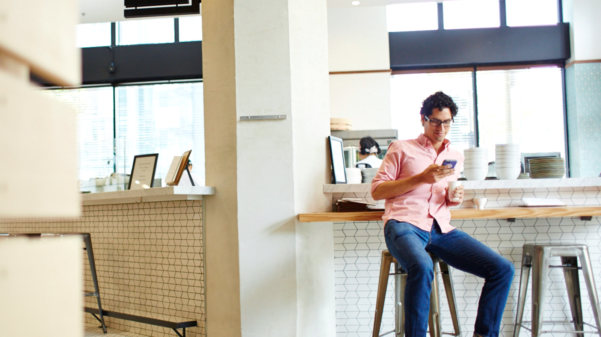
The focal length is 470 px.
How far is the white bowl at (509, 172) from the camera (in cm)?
285.0
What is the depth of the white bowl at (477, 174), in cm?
285.0
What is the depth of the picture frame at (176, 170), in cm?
326.4
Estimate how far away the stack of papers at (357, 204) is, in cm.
282.0
